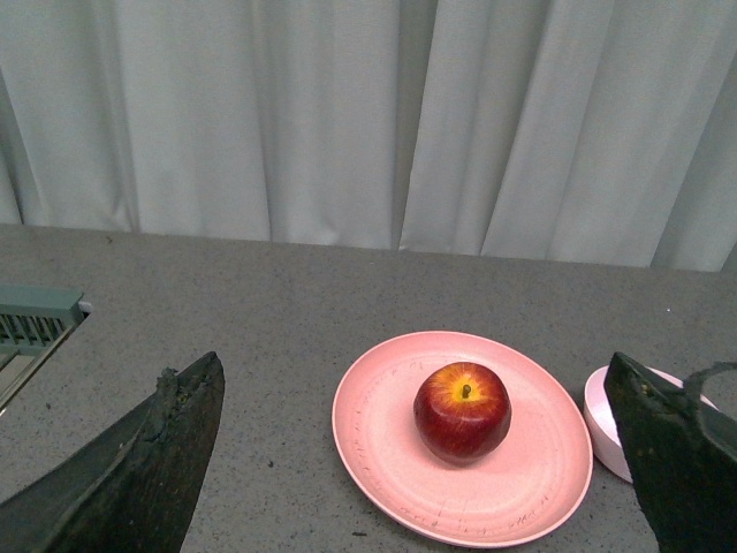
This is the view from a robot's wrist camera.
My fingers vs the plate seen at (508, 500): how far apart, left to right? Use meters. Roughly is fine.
right: 0.10
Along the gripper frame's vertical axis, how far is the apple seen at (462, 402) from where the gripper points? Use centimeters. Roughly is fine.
down: 20
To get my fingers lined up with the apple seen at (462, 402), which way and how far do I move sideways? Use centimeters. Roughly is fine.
right: 7
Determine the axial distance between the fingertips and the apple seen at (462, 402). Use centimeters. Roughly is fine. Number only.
19
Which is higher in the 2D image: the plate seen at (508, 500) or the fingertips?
the fingertips
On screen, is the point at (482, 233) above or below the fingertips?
above
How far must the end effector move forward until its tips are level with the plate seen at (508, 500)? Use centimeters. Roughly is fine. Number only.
15
